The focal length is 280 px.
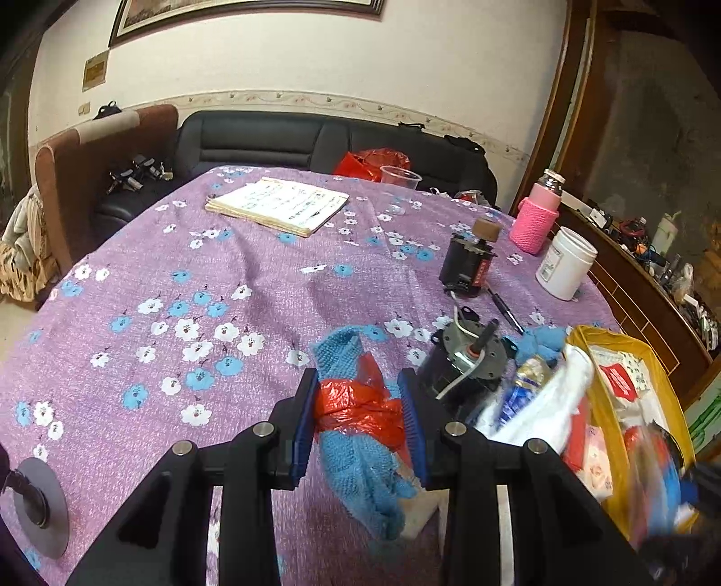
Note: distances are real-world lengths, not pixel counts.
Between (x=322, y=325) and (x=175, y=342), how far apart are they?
5.08 inches

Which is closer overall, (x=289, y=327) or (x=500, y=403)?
(x=500, y=403)

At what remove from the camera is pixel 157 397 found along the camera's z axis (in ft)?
0.494

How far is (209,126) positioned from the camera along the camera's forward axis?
1.097 meters

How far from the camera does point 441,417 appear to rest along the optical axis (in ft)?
0.274

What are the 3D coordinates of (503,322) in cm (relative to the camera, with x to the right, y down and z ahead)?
(17.2, 2.2, 29.9)

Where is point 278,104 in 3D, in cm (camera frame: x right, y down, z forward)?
(-46.6, -113.9, 123.9)

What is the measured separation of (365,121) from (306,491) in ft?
5.219

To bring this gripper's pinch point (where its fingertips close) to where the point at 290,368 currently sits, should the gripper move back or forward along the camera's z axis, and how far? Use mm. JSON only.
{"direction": "forward", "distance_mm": 70}

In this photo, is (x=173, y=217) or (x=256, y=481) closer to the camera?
(x=256, y=481)

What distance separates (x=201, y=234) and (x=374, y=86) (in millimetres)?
1487

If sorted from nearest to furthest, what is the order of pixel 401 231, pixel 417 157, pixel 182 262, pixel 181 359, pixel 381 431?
pixel 381 431 < pixel 181 359 < pixel 182 262 < pixel 401 231 < pixel 417 157

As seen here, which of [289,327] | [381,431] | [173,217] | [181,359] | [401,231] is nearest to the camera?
[381,431]

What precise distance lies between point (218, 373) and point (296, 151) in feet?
4.388

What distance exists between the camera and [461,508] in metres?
0.047

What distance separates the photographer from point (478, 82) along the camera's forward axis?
1.167m

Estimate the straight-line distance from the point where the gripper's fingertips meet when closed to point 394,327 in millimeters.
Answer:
132

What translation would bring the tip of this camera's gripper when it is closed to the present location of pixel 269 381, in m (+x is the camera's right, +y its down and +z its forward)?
(-0.065, 0.021, 0.058)

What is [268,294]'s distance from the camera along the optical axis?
0.251m

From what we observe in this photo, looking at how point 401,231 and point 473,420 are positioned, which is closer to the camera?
point 473,420

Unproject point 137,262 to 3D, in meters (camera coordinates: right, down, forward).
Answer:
(-0.258, -0.048, 0.243)

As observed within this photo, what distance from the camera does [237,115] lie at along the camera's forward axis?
3.713 ft

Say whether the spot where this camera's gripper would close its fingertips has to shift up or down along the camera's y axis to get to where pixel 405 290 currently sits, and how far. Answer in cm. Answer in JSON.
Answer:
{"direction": "up", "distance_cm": 4.8}

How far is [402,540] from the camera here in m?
0.116

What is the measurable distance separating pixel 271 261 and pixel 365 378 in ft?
0.768

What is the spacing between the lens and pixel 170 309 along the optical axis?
211 millimetres

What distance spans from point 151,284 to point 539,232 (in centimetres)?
64.3
